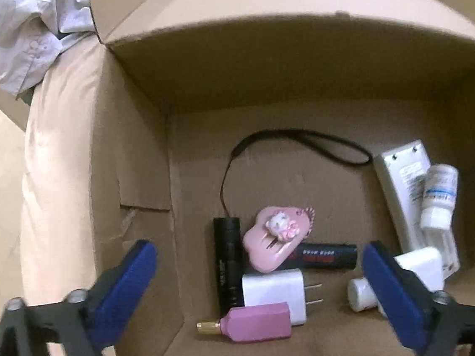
Question: Estimate the pink keychain charm seen at (279, 229)'s real width, not how big it looks in the image. A rough figure will do. Answer in a sentence.
Answer: The span of the pink keychain charm seen at (279, 229) from edge to edge is 4 cm.

Question: Depth estimate for the pink keychain charm seen at (279, 229), please. A rough figure will do. Answer in a sentence.
Answer: In this image, the depth of the pink keychain charm seen at (279, 229) is roughly 17 cm.

Question: the depth at the large brown corrugated cardboard box seen at (226, 38)? A rough figure will do. Answer in a sentence.
Answer: Along the camera's viewing axis, the large brown corrugated cardboard box seen at (226, 38) is 12 cm out.

